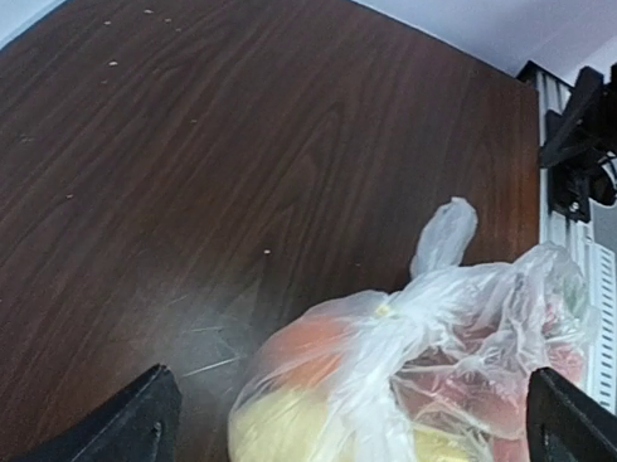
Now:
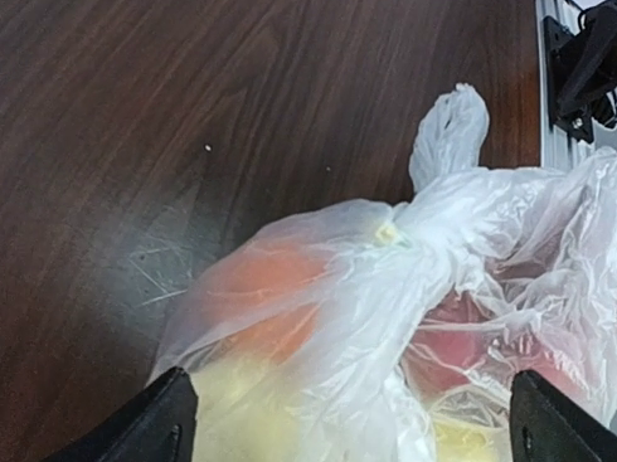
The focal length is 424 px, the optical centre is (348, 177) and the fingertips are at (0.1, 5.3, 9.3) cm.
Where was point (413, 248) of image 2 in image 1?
[399, 319]
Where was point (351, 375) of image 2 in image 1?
[356, 389]
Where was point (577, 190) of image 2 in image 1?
[512, 278]
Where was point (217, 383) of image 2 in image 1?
[283, 396]
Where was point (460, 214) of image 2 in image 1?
[430, 298]
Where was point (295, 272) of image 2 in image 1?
[326, 334]
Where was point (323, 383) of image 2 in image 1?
[339, 391]
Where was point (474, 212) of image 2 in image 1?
[439, 296]
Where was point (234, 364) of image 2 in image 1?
[293, 385]
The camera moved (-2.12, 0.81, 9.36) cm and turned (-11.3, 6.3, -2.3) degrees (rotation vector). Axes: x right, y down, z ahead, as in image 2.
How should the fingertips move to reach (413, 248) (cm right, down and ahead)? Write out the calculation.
In image 1: (399, 319)
Lens distortion: small
Corrected for the turn = (399, 319) rotated by (11.3, -6.3, 2.3) degrees = (347, 231)
Parallax in x = 347 - 413 = -66 px
Pixels from centre = 347 - 348 = -1 px
Depth = (focal length * move right - pixels from centre * move ahead) / parallax = (424 * (-2.12) - (-1) * 9.36) / (-66) = (-898.88 - (-9.36)) / (-66) = -889.52 / (-66) = 13.5 cm
Right of the camera = (x - centre x) * depth / focal length = (413 - 348) * 13.5 / 424 = 2.1 cm
Down from the camera = (y - centre y) * depth / focal length = (248 - 177) * 13.5 / 424 = 2.3 cm
Offset = (right, down, depth) - fingertips = (2.1, 2.3, 13.5) - (0.1, 5.3, 9.3) = (2.0, -3.0, 4.2) cm
Between the fingers? no
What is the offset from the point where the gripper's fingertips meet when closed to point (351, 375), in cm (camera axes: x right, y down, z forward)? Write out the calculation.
In image 1: (356, 389)
Lens distortion: too large to triangulate
Depth by eye ~ 11.0 cm
Right of the camera ~ 0.1 cm
Down from the camera ~ 5.5 cm
Offset = (right, down, depth) - fingertips = (0.1, 5.5, 11.0) - (0.1, 5.3, 9.3) = (0.0, 0.2, 1.7) cm
Between the fingers? maybe
